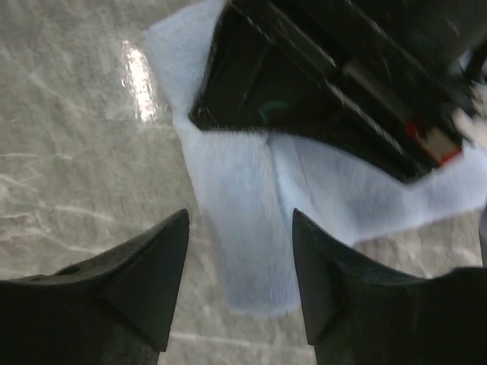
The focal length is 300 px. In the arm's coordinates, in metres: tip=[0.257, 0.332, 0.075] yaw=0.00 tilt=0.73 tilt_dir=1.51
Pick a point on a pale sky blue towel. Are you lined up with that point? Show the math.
Pale sky blue towel: at (251, 178)
Going straight down, the gripper lands at: (238, 205)
Offset right in the image ≈ 0.007 m
Offset up in the image ≈ 0.016 m
Image right, in the arm's axes = (cos(yaw), sin(yaw)) = (cos(0.00), sin(0.00)) = (1.000, 0.000)
Image up, in the arm's axes = (-sin(yaw), cos(yaw)) = (0.000, 1.000)
Move = offset right × image right + offset up × image up = 0.007 × (1.000, 0.000) + 0.016 × (0.000, 1.000) = (0.007, 0.016) m
Target = tip + move = (0.257, 0.332) + (0.007, 0.016) = (0.264, 0.348) m
Length of the move = √(0.007² + 0.016²) = 0.017 m
Lined up (within 0.02 m)? 0.017 < 0.02, so yes
